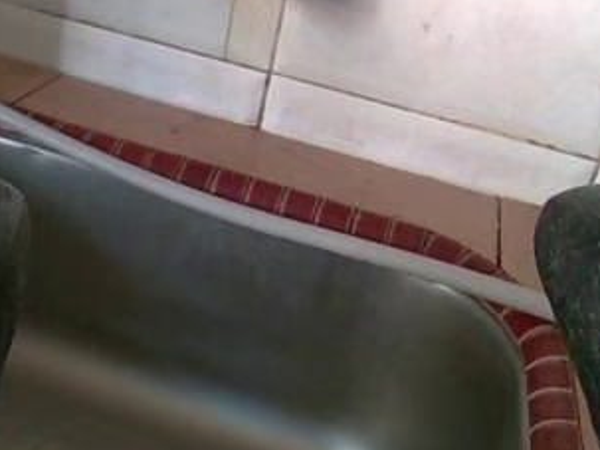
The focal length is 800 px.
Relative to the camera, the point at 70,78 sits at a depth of 489 millimeters.
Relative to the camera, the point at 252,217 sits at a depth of 401 millimeters.
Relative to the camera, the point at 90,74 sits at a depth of 489 millimeters.
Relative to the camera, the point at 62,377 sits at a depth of 471 millimeters.
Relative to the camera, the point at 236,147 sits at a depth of 457 millimeters.
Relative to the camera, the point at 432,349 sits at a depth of 391 millimeters.
